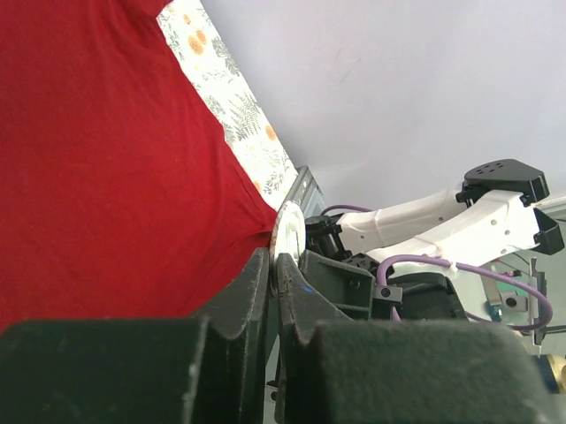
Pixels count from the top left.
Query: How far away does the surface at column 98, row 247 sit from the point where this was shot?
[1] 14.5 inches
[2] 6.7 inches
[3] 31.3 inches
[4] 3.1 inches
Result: 1
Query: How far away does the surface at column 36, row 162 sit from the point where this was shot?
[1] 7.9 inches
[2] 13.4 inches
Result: 2
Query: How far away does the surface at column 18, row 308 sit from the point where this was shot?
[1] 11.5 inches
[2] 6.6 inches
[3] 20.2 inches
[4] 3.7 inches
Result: 1
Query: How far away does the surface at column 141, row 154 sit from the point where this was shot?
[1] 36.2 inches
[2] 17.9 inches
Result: 2
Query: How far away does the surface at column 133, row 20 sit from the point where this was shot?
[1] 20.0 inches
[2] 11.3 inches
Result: 1
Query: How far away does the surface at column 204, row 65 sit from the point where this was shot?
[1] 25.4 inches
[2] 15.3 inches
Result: 1
